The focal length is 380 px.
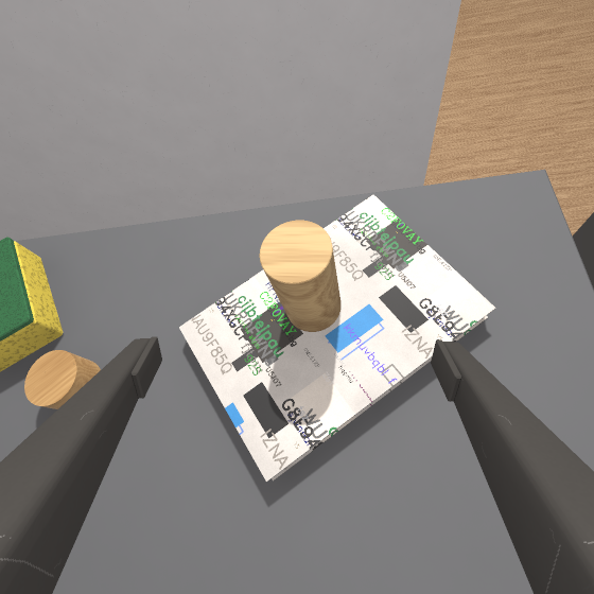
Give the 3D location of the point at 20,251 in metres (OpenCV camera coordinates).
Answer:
(-0.262, -0.043, 0.356)

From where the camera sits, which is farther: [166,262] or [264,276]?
[166,262]

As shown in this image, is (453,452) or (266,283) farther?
(266,283)

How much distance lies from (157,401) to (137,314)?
0.084 metres

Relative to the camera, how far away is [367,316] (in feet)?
0.929

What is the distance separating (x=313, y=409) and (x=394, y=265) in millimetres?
127

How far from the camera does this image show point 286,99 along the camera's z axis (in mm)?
649

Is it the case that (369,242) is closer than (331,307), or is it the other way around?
(331,307)

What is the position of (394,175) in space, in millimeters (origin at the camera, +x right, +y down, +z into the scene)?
(214, -268, 829)

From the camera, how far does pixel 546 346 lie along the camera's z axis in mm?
272

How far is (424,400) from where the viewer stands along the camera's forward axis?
27.1 centimetres

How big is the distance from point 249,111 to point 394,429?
1.984ft

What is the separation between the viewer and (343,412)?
25.8cm

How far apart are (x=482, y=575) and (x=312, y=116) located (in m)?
0.679

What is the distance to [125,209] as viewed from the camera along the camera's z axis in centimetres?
90.4

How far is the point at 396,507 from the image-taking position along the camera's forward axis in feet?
0.811

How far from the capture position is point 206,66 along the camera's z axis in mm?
592
